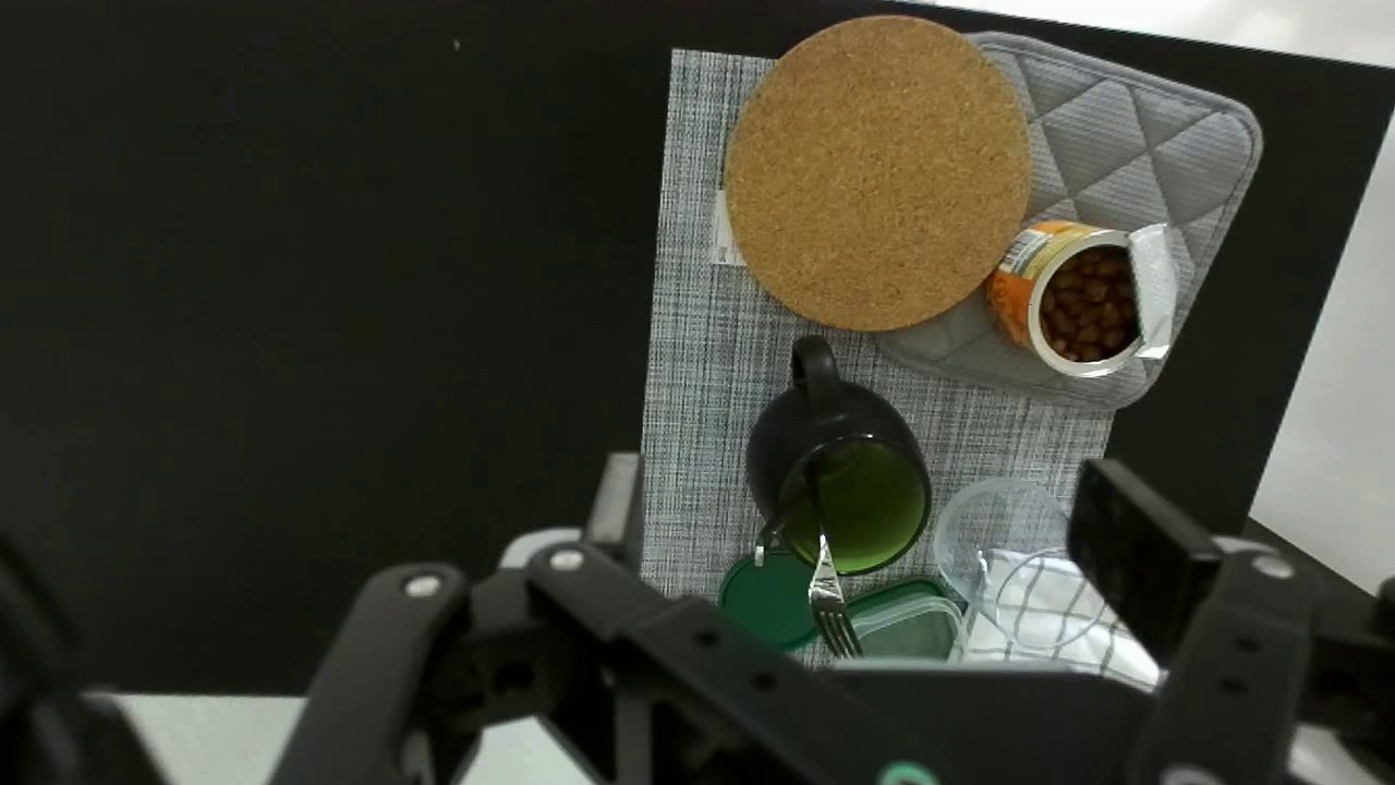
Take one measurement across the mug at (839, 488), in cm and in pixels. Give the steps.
True span ≈ 13.6 cm
Edge pixels: (822, 338), (849, 573)
Apparent span = √((849 − 822)² + (573 − 338)²) = 237 px
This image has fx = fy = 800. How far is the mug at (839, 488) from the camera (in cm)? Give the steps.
Distance from the camera = focal length × true span / apparent span = 800 × 13.6 / 237 = 45.9 cm
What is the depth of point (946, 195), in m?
0.472
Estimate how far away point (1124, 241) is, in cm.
44.4
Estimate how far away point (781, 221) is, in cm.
47.7
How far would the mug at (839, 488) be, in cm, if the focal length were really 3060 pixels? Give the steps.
Distance from the camera = focal length × true span / apparent span = 3060 × 13.6 / 237 = 175.6 cm
